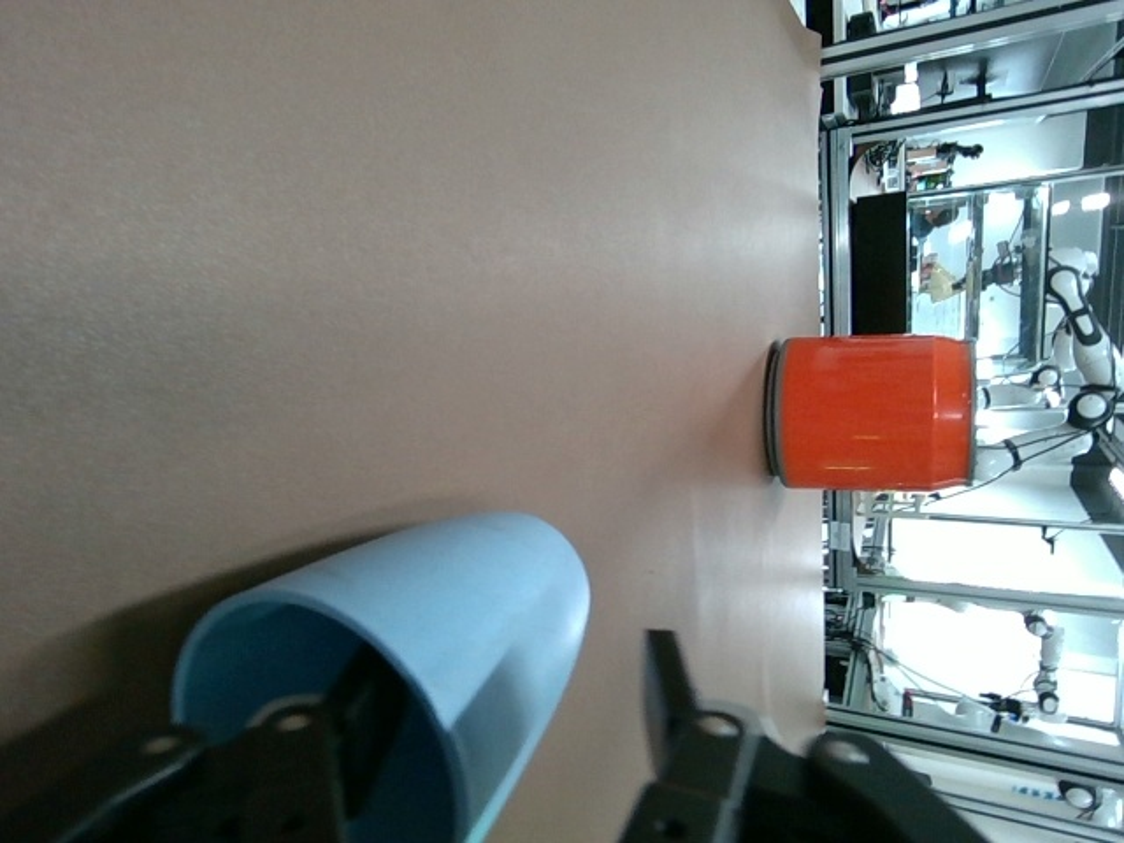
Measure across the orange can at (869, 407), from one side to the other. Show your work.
Physical size ≈ 16.1 cm
Edges: (869, 336), (869, 489)
Size in the image = 489 − 336 = 153 px
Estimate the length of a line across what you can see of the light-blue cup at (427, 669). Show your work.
Physical size ≈ 7.2 cm
Edges: (272, 581), (541, 734)
Size in the image = √((541 − 272)² + (734 − 581)²) = 309 px
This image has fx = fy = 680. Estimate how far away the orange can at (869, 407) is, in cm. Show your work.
Depth = focal length × physical size / size in the image = 680 × 16.1 / 153 = 71.6 cm
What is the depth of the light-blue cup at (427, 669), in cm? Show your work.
Depth = focal length × physical size / size in the image = 680 × 7.2 / 309 = 15.8 cm
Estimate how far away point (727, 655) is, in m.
0.603
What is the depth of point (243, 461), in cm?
16.6
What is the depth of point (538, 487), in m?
0.297
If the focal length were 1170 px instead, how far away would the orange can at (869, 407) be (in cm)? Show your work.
Depth = focal length × physical size / size in the image = 1170 × 16.1 / 153 = 123.1 cm
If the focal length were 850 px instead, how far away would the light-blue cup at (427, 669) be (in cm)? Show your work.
Depth = focal length × physical size / size in the image = 850 × 7.2 / 309 = 19.8 cm
